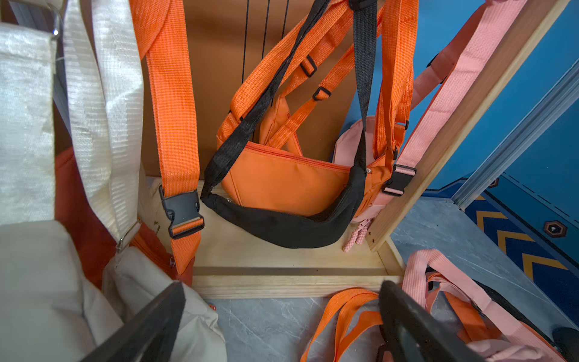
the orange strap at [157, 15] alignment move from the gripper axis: Left by 0.118 m / up by 0.129 m.
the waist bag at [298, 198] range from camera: 0.389 m.
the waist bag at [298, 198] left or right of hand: Right.
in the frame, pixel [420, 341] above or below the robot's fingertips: Below.
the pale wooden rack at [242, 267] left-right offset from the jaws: Left by 0.083 m.
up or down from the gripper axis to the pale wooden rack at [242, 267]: Down.
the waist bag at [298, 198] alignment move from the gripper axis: Right by 0.029 m / down by 0.120 m.
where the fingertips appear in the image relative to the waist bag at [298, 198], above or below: Below.
